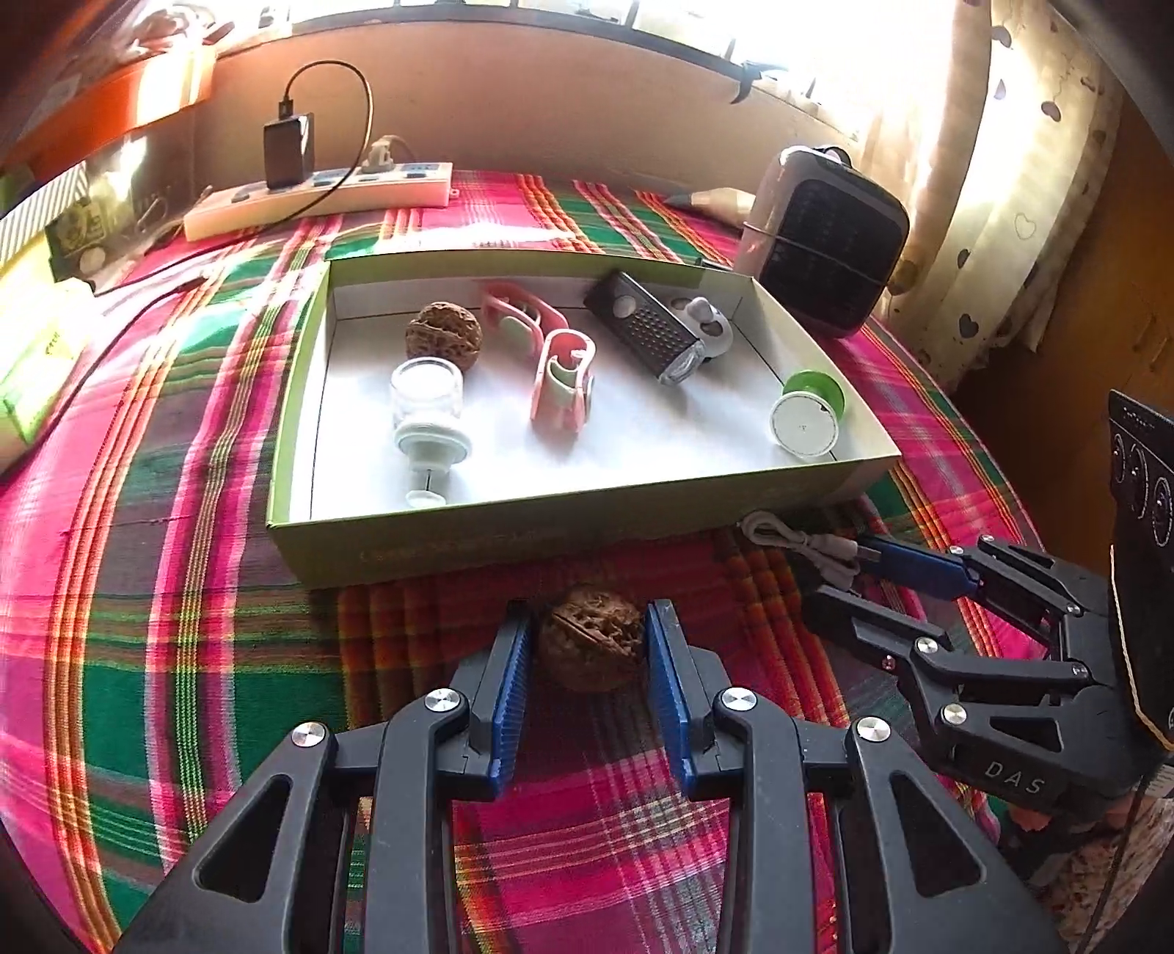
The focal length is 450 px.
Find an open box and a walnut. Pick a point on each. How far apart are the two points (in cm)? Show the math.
Open box: at (470, 532), depth ≈ 11.3 cm
Walnut: at (593, 637), depth ≈ 10.6 cm
Offset in the image plane ≈ 4.0 cm
Depth offset = 11.3 - 10.6 = 0.7 cm
Distance = √(offset in the image plane² + depth offset²) = √(4.0² + 0.7²) = 4.1 cm
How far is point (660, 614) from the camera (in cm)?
11.0
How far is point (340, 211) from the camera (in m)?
0.275
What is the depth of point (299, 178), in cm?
25.4
